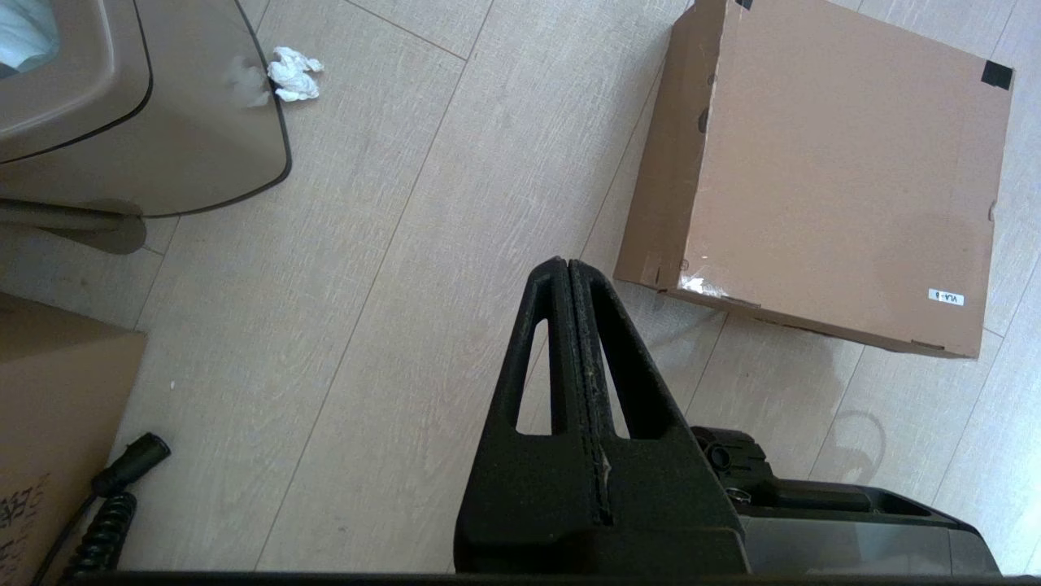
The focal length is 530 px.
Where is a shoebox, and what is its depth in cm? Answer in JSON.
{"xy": [829, 172], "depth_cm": 52.6}
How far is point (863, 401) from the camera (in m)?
0.74
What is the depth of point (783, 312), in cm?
50.7
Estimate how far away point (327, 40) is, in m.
0.57
